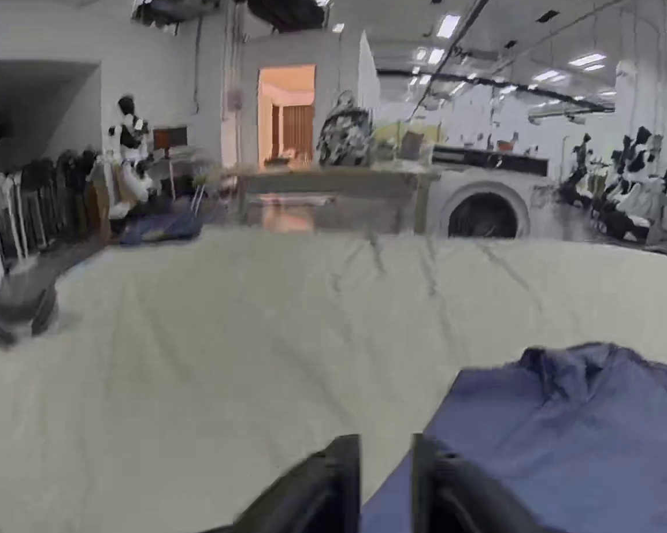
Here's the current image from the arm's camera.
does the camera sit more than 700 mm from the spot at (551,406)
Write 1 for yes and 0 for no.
0
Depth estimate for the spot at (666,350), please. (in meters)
0.351 m
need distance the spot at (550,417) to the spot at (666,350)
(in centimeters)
33.0 cm
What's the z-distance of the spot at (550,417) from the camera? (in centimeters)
29.2 cm
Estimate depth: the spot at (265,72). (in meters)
5.900 m
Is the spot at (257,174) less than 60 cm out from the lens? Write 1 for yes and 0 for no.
0
